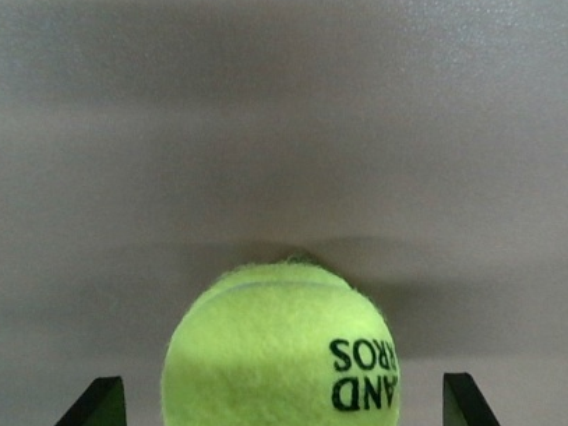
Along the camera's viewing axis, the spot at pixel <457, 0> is 144 mm out.
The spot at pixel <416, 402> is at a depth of 189 mm.
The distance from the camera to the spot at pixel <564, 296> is 171 mm.
